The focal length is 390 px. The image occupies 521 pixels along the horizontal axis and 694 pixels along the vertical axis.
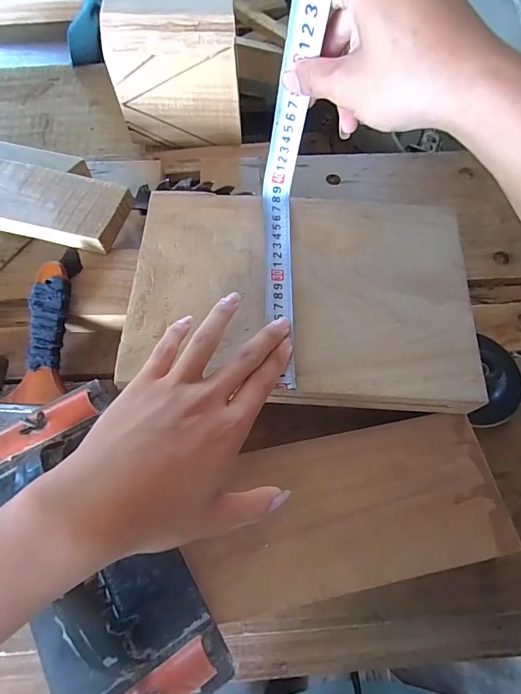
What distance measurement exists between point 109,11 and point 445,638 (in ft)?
2.13

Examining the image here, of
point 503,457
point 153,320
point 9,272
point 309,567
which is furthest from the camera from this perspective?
point 9,272

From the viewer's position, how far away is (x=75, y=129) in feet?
1.80

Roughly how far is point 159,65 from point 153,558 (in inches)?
18.76

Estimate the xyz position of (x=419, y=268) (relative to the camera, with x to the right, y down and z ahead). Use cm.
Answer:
(13.4, -6.6, 32.7)

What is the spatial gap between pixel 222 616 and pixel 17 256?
39.8 centimetres

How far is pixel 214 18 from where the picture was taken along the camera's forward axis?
0.41m

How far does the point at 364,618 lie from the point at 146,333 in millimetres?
269

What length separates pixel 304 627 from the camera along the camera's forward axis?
28.8 centimetres

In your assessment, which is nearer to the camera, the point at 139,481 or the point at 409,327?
the point at 139,481

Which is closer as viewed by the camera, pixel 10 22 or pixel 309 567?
pixel 309 567

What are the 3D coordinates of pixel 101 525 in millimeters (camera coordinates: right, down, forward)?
(-75, 84, 184)

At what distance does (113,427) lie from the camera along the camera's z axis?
212mm

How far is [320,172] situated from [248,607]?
45.5 centimetres

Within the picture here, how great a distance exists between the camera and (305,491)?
28.8 centimetres

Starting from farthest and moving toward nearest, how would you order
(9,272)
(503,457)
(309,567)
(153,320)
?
(9,272)
(503,457)
(153,320)
(309,567)

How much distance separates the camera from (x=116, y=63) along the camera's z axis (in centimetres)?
42.2

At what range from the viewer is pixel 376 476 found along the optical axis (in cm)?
29.0

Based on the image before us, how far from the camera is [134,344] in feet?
0.98

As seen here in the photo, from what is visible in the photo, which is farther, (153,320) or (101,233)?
(101,233)

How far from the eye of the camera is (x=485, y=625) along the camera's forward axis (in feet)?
0.97

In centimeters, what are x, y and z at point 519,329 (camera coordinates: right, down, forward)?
(25.6, -1.7, 38.4)

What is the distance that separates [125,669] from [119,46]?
1.752 feet
